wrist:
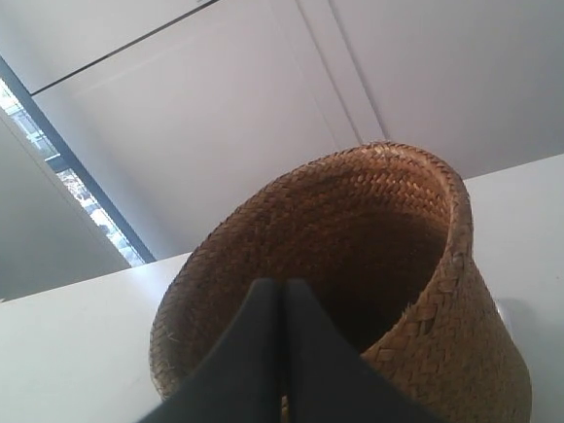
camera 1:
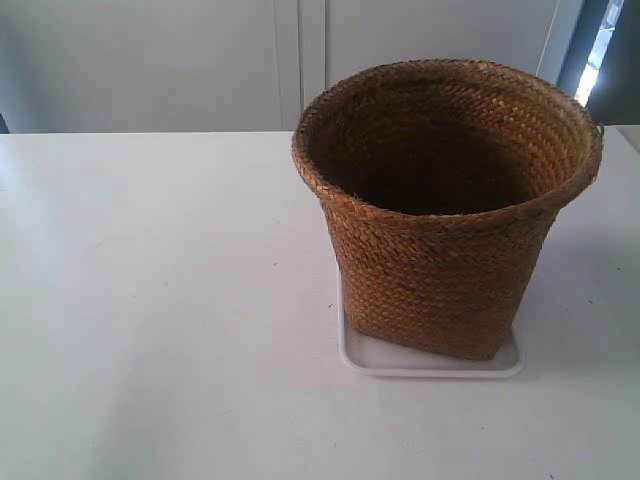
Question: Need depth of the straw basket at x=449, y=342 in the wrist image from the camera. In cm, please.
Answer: About 28.7 cm

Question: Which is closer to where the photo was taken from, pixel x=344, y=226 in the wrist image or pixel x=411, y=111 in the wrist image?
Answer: Pixel x=344, y=226 in the wrist image

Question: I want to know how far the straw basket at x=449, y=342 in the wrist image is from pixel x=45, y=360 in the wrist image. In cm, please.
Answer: About 81.2 cm

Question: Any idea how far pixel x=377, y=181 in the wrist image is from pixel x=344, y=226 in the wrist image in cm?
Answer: About 7.4 cm

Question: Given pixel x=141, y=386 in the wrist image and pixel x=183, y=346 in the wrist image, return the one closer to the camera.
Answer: Pixel x=183, y=346 in the wrist image

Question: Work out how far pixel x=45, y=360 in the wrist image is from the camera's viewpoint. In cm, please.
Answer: About 87.7 cm

